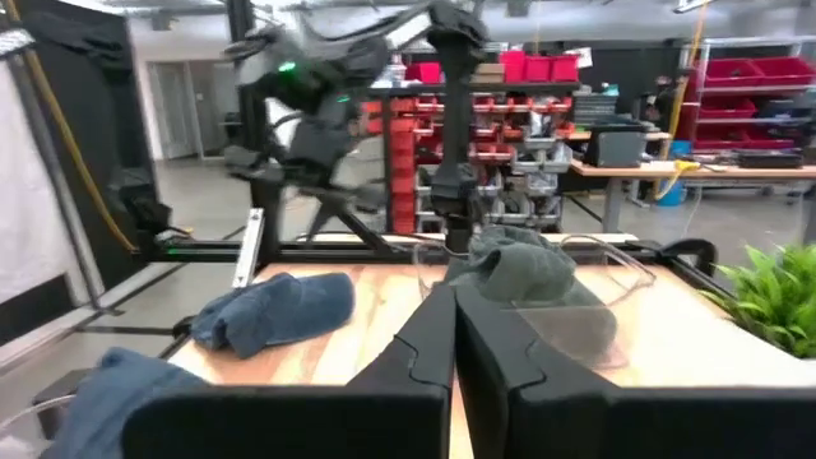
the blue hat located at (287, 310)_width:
3.1 in
